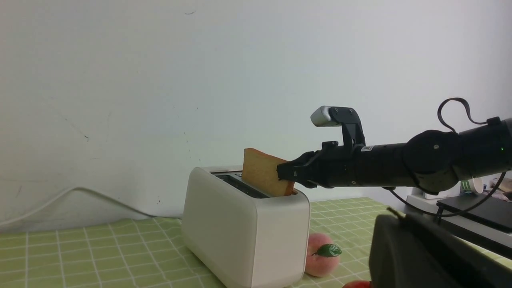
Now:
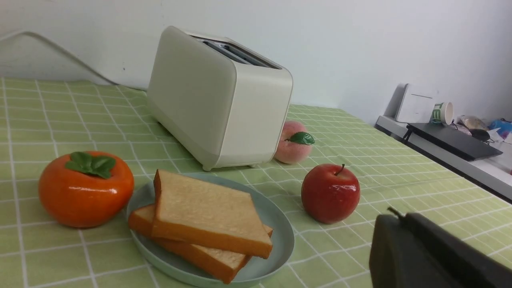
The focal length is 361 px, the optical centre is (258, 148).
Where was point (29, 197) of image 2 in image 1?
out of view
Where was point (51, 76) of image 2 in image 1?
[96, 220]
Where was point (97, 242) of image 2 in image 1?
out of view
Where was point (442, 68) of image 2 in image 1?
hidden
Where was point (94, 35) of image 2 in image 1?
[131, 178]
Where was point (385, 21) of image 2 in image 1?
[390, 112]
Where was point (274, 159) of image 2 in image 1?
[305, 275]
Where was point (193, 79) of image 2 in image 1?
[220, 215]
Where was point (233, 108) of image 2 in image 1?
[258, 241]
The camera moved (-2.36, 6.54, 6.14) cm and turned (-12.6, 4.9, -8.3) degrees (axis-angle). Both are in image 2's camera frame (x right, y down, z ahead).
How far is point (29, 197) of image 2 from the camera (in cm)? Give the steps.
Match in image 1: out of view, so can't triangulate
Depth by eye ≈ 36.0 cm
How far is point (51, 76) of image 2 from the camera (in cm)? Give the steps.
Match in image 1: (96, 220)
Lens distortion: small
With the camera's turn undone = (96, 220) rotated by (12.6, -4.9, 8.3) degrees = (56, 114)
Parallax in y = 114 − 76 = 38 px
Pixels from centre = 114 − 148 = -34 px
Depth = (focal length × move down − pixels from centre × move ahead) ÷ parallax = (361 × 6.54 − (-34) × 6.14) ÷ 38 = (2360.94 − (-208.76)) ÷ 38 = 2569.7 ÷ 38 = 67.6 cm
